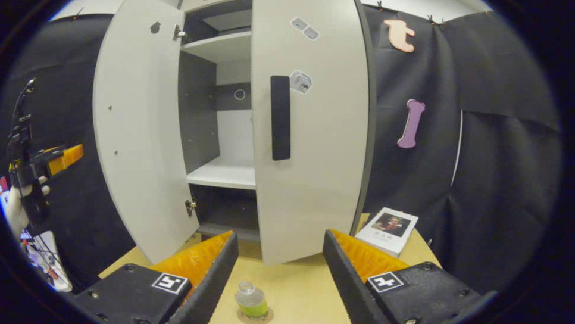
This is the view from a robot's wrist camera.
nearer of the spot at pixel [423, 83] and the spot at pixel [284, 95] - the spot at pixel [284, 95]
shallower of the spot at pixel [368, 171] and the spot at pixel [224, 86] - the spot at pixel [368, 171]
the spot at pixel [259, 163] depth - 32.8 cm
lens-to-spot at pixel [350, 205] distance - 45.2 cm
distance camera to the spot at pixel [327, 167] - 38.9 cm
